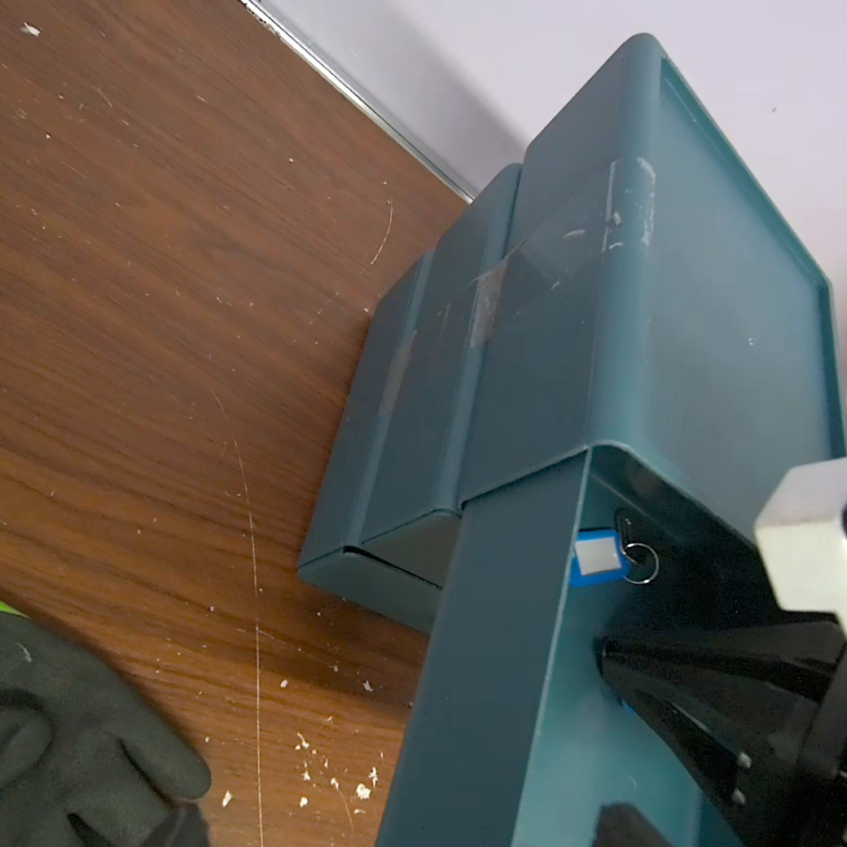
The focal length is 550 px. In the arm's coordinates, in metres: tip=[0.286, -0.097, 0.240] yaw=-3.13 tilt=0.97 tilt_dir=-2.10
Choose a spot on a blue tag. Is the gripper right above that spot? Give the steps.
Blue tag: at (602, 564)
Spot straight below the gripper: (128, 743)
Gap right in the picture ≈ 0.154 m
Gap up in the picture ≈ 0.070 m
Picture right, in the arm's axes = (cos(yaw), sin(yaw)) = (cos(-3.13), sin(-3.13)) = (-1.000, -0.012)
Picture up, in the arm's axes = (-sin(yaw), cos(yaw)) = (0.012, -1.000)
Move = gap right × picture right + gap up × picture up = 0.154 × (-1.000, -0.012) + 0.070 × (0.012, -1.000) = (-0.153, -0.072) m
New position = tip + move = (0.286, -0.097) + (-0.153, -0.072) = (0.133, -0.169) m
Length of the move = √((-0.153)² + (-0.072)²) = 0.169 m
Lined up (within 0.02 m)? 0.169 ≥ 0.02, so no
